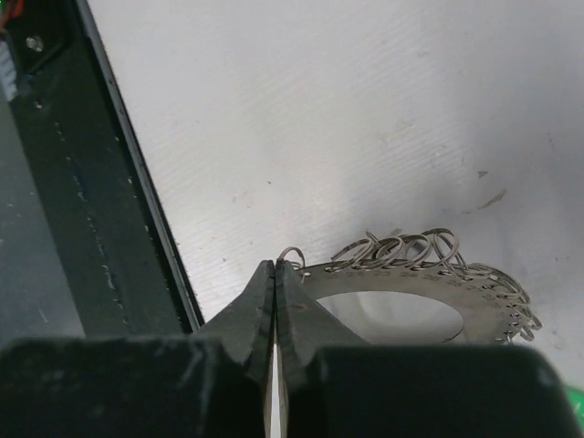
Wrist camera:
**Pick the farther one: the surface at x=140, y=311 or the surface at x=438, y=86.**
surface at x=140, y=311

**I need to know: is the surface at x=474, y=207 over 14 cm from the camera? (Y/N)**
Y

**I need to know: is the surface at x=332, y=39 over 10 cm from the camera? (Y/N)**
Y

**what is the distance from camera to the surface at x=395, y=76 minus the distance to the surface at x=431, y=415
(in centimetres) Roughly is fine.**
21

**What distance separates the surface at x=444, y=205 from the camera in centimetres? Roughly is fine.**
24

